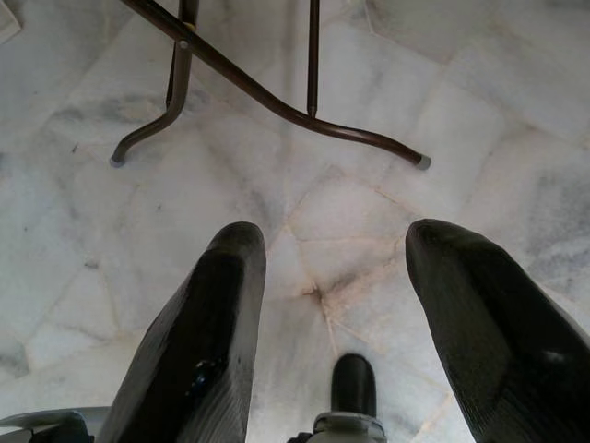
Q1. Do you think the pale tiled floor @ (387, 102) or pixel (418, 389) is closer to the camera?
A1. Pixel (418, 389) is nearer the lens.

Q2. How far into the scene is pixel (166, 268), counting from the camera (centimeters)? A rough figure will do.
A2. Close to 73 cm.

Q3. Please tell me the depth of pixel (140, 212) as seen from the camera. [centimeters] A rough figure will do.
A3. Its depth is about 78 cm.

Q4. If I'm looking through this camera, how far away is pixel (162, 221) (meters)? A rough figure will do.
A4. Roughly 0.76 m.

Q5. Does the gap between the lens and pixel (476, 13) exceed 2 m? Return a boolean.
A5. False

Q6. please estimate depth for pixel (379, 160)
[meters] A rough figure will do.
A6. Pixel (379, 160) sits about 0.71 m away.

